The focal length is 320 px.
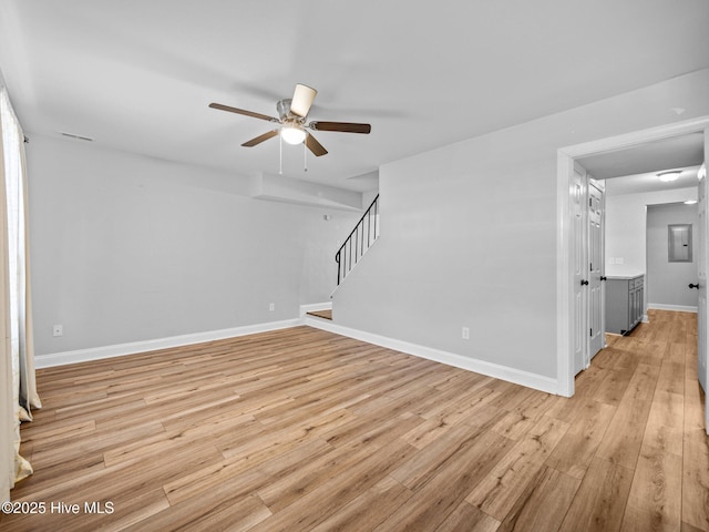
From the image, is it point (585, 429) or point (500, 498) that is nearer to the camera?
point (500, 498)

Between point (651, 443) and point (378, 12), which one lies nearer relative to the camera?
point (378, 12)

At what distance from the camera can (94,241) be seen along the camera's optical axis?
13.3 ft

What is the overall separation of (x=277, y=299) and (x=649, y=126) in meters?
5.29

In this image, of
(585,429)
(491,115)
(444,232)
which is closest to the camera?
(585,429)

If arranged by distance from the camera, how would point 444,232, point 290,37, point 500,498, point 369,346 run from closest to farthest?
1. point 500,498
2. point 290,37
3. point 444,232
4. point 369,346

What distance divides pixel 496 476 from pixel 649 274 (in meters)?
8.64

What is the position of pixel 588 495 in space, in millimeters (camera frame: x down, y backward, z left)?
(1250, -1733, -1274)

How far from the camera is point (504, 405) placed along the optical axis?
2.81 m

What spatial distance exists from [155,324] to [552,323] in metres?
4.95

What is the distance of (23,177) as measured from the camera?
289 centimetres

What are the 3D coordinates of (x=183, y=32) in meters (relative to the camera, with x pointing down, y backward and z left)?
(-1.46, -1.99, 1.07)

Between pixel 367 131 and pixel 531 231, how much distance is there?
6.44ft

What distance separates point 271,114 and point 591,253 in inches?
159

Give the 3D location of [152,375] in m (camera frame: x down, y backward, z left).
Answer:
(1.21, -3.53, 2.24)

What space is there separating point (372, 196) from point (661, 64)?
4.91 m

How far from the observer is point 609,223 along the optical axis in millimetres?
7031

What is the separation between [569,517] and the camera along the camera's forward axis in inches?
62.7

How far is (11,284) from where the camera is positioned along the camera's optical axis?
2.32 metres

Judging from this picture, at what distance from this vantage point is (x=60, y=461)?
2012 mm

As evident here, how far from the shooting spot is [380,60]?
224 cm

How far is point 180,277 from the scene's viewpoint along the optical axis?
15.5ft

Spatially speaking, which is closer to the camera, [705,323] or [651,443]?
[651,443]
